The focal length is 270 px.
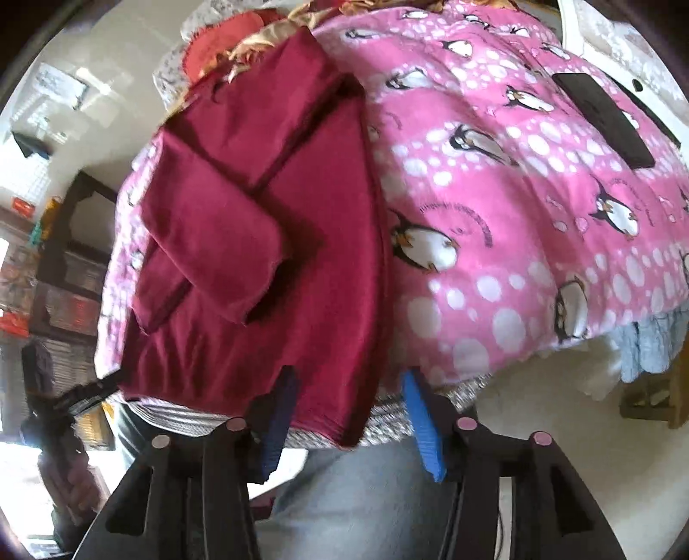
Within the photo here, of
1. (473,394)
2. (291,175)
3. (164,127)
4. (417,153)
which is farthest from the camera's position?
(164,127)

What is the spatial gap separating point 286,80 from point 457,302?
1.145ft

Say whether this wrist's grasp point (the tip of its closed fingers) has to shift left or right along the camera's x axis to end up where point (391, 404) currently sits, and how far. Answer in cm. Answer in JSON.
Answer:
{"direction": "right", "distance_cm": 2.4}

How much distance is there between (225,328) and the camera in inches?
7.75

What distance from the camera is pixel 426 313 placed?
0.455 feet

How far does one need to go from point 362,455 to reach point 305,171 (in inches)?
8.97

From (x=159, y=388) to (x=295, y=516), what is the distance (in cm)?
17.8

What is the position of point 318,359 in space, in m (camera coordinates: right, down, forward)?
(-0.016, 0.032, 0.151)

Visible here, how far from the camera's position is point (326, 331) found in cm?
15.5

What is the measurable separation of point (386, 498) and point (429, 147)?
25.9 centimetres

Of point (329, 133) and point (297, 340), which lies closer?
point (297, 340)

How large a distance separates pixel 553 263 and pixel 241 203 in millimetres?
251

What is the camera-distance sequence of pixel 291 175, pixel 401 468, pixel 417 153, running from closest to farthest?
1. pixel 401 468
2. pixel 417 153
3. pixel 291 175

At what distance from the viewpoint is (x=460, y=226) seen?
0.491 feet

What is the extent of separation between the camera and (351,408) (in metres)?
0.129

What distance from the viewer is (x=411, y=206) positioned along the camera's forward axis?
0.174m

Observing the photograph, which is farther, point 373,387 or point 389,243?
point 389,243

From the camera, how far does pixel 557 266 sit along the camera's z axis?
0.422ft

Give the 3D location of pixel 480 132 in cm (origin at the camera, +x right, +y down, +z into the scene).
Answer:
(11.4, -14.7, 16.9)

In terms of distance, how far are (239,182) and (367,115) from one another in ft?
0.484

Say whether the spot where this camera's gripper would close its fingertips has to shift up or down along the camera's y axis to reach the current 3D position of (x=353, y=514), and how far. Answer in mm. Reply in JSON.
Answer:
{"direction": "down", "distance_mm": 107}

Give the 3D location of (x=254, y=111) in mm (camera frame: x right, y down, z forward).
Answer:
(-126, -264, 276)

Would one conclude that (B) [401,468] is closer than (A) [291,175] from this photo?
Yes

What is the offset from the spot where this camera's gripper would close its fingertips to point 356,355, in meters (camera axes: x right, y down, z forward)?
(0.004, -0.011, 0.006)

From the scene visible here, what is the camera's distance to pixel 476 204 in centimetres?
14.8

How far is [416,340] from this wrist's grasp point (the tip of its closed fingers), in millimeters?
41

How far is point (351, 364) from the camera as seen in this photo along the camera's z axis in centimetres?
13.5
